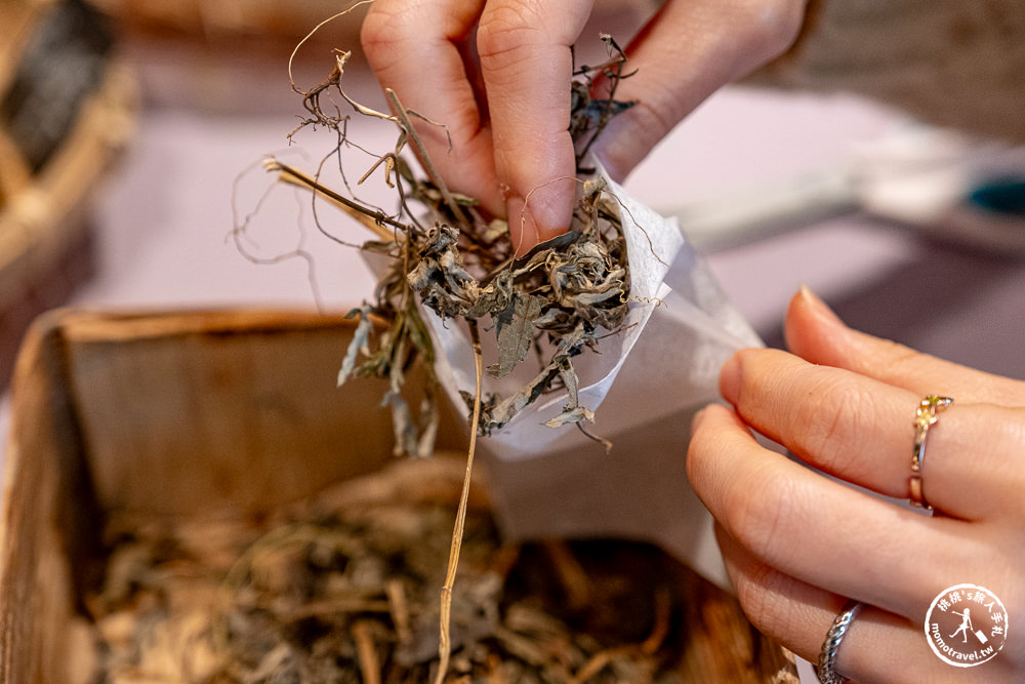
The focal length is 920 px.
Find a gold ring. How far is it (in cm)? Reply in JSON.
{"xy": [919, 442], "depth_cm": 13.9}
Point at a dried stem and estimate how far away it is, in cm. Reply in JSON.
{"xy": [425, 158], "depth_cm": 15.5}
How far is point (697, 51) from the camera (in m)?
0.178
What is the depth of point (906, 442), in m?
0.140
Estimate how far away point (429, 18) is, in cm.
16.0
